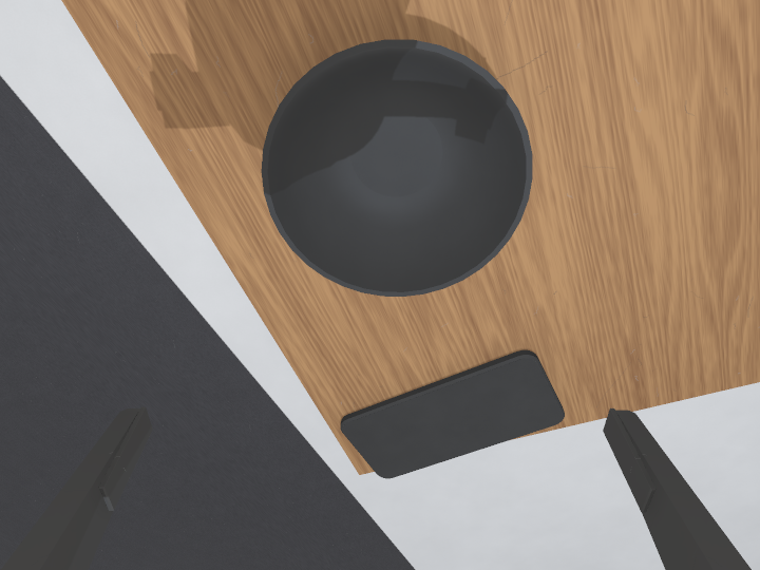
Q1. Need the left-right offset of the phone at [455, 415] wrt the fingertips.
A1. Around 2.3 inches right.

Q2. In which lateral direction, left or right, does point [581, 179] sit relative to the gripper?
A2. Right, judging by the image.

Q3. How far am I from the bowl at [397, 168], measured at the fingertips?
A3. I'd put it at 7.9 inches.

Q4. How deep is the phone at [455, 415] relative to the fingertips, in the gripper's pointing direction?
A4. Still 7.8 inches.

Q5. Horizontally speaking, is point [118, 200] right of the tool tip?
A5. no

Q6. In the wrist camera, up or down from the end effector centerline, how far is point [709, 30]?
A6. Around 2.5 inches up, I think.

Q7. How much more forward travel do the fingers need to be level with point [581, 179]?
A7. 7.9 inches in the pointing direction.

Q8. how far is point [709, 30] off the gripper centerline, left or right?
A8. My estimate is 6.4 inches right.

